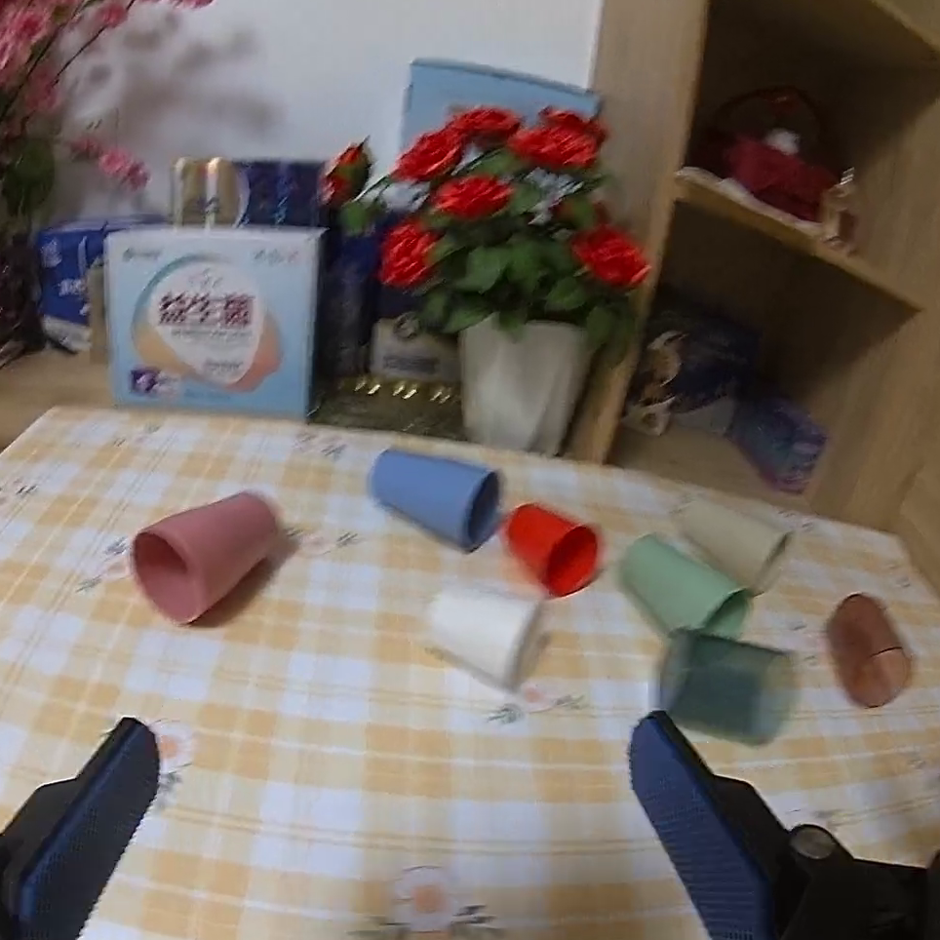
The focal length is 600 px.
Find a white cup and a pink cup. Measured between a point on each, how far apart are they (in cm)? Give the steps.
White cup: pixel (489, 633), depth ≈ 36.8 cm
Pink cup: pixel (191, 558), depth ≈ 36.8 cm
Offset across the image ≈ 19.4 cm
Depth offset = 36.8 - 36.8 = 0.0 cm
Total distance = √(offset across the image² + depth offset²) = √(19.4² + 0.0²) = 19.4 cm
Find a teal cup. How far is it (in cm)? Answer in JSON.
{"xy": [674, 589], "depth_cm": 43.0}
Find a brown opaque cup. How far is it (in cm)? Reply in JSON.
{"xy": [874, 664], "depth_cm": 39.1}
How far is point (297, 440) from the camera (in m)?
0.65
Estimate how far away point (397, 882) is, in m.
0.28
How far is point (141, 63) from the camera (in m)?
0.69
